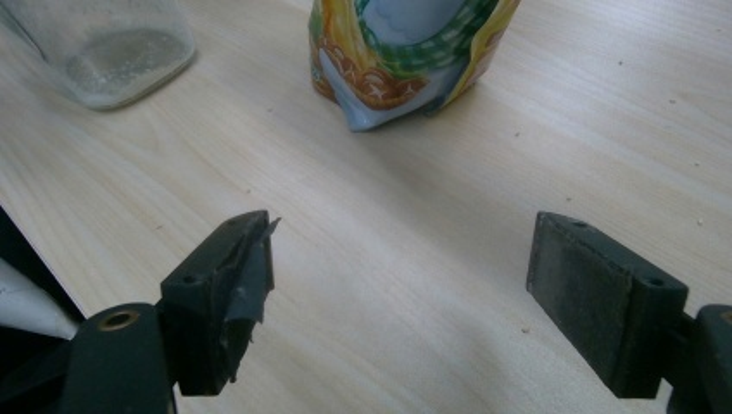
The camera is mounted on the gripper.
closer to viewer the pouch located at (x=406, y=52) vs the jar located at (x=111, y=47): The pouch.
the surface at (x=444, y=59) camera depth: 0.142 meters.
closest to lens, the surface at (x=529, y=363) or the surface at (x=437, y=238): The surface at (x=529, y=363).
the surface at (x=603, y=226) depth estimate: 0.149 meters.
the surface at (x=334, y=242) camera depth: 0.149 meters.
